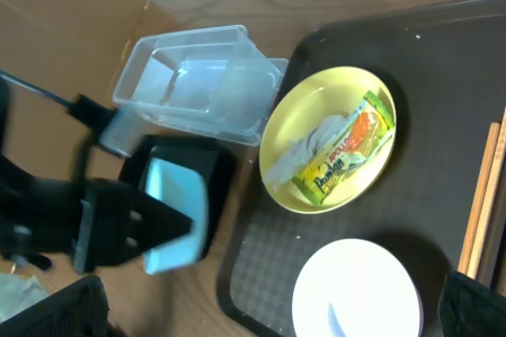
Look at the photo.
Prompt: Moving the plate @ [328, 95] horizontally to reach the chopstick @ [493, 157]: right or left?
Response: right

Prompt: do the fingertips undershoot the plate @ [328, 95] when the gripper goes 20 cm forward?
Response: yes

Prompt: Relative to the photo, should the plate @ [328, 95] be pushed down or up so it arrives at the chopstick @ [493, 157]?
Response: down

